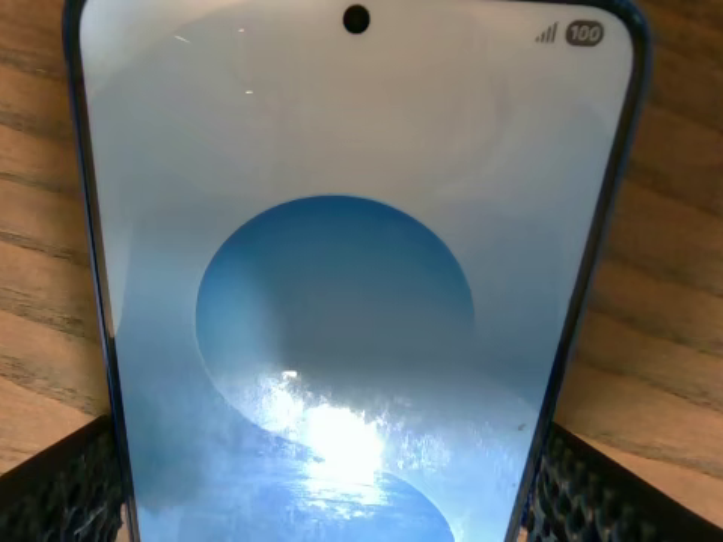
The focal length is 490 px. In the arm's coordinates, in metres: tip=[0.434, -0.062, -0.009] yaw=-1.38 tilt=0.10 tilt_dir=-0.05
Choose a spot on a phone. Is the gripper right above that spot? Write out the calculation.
Phone: pixel (353, 155)
Where the gripper would land: (324, 444)
Gap right in the picture ≈ 0.004 m
Gap up in the picture ≈ 0.056 m
Picture right, in the arm's axes = (cos(yaw), sin(yaw)) = (cos(-1.38), sin(-1.38)) = (0.190, -0.982)
Picture up, in the arm's axes = (-sin(yaw), cos(yaw)) = (0.982, 0.190)
Move = gap right × picture right + gap up × picture up = 0.004 × (0.190, -0.982) + 0.056 × (0.982, 0.190) = (0.056, 0.007) m
Target = tip + move = (0.434, -0.062) + (0.056, 0.007) = (0.490, -0.055) m
Length of the move = √(0.056² + 0.007²) = 0.056 m
Lined up (within 0.02 m)? 0.056 ≥ 0.02, so no
